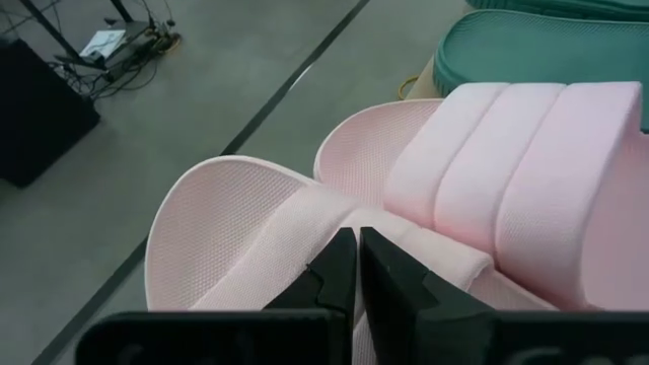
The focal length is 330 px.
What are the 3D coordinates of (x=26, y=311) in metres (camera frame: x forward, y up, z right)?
(1.378, -0.533, -1.272)

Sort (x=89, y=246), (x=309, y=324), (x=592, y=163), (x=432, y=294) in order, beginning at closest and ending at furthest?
(x=309, y=324) → (x=432, y=294) → (x=592, y=163) → (x=89, y=246)

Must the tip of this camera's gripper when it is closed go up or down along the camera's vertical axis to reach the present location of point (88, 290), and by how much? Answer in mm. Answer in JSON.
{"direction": "down", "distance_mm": 423}

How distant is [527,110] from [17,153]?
236.4cm

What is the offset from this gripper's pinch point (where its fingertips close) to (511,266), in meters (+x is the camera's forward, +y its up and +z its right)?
(0.031, -0.015, 0.069)

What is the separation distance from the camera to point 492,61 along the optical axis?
0.36 meters

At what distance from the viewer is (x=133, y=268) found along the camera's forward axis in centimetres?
139.9

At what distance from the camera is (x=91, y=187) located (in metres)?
1.73

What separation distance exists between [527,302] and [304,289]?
0.10 meters

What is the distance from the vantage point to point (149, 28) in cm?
240.2

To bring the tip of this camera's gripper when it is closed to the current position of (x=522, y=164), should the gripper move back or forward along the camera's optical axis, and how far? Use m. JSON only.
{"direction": "forward", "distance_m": 0.040}

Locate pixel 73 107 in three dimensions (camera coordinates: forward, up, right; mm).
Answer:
(1890, 453, -1477)

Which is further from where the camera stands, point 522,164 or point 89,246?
point 89,246

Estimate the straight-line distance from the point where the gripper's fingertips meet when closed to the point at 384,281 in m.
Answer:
0.04

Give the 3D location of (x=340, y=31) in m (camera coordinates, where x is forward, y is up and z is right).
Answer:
(2.070, 0.974, 0.081)

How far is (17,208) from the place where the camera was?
1763 millimetres

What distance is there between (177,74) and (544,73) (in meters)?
2.31

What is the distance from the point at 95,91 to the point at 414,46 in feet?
6.95

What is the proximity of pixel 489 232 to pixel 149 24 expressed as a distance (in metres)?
2.94

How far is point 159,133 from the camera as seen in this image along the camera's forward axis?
73.83 inches

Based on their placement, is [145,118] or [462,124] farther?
[145,118]

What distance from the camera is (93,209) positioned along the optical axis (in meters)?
1.64

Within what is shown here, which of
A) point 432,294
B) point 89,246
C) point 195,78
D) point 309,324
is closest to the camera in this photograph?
point 309,324

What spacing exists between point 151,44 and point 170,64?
29.8cm

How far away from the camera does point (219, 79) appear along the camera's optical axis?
2.06m

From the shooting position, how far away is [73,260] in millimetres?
1483

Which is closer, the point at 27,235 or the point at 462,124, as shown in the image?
the point at 462,124
